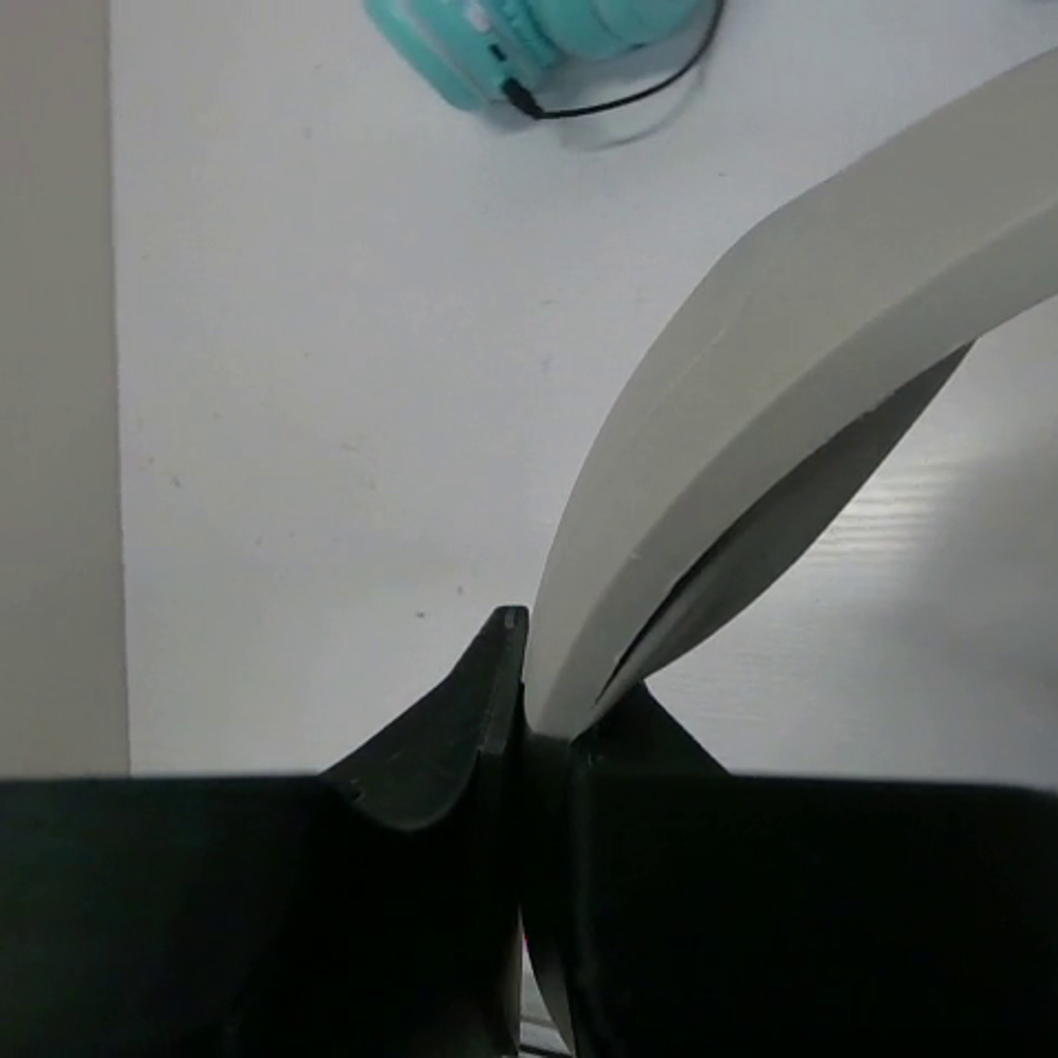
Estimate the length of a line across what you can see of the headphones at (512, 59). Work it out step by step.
Actual size ≈ 12.0 cm
Edges: (404, 59), (702, 59)
Size in the image = 702 - 404 = 298 px
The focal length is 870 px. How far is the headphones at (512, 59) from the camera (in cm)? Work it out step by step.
Depth = focal length · actual size / size in the image = 870 · 12.0 / 298 = 35.0 cm
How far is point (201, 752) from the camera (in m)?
0.475
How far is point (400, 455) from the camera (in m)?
0.418
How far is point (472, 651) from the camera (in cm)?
12.1
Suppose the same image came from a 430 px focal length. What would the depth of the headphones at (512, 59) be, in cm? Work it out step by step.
Depth = focal length · actual size / size in the image = 430 · 12.0 / 298 = 17.3 cm
